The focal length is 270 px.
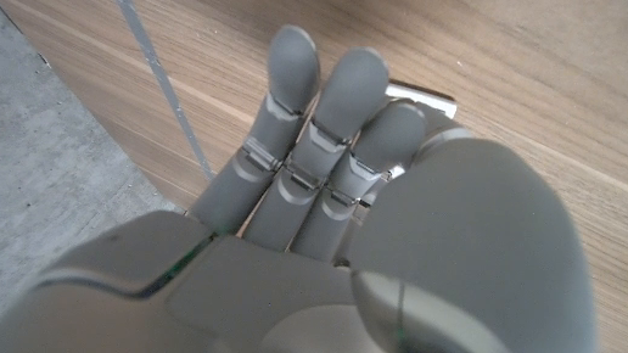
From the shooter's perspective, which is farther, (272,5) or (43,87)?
(43,87)

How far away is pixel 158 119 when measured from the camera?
0.372m

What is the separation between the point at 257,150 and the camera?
3.66 inches

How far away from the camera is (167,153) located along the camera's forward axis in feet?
1.521

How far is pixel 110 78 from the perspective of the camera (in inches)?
13.60

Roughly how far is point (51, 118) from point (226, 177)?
0.492 meters

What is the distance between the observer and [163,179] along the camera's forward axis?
59.5 cm

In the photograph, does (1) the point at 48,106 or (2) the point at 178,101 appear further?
(1) the point at 48,106

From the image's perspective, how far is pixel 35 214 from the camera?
1.511 feet

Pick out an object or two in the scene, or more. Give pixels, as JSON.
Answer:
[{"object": "calculator", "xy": [425, 101]}]

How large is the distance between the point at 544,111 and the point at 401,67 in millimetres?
79

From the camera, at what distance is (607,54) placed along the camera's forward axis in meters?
0.107

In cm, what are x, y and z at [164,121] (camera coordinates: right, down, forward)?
(-18.9, -6.5, 36.7)

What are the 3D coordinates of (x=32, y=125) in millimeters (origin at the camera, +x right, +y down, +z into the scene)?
(-389, -64, 411)

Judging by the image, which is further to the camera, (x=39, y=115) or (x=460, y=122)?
(x=39, y=115)

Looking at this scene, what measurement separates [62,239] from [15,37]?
0.315 metres

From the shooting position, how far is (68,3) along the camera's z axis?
26.7cm

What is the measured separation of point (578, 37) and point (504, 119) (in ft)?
0.158
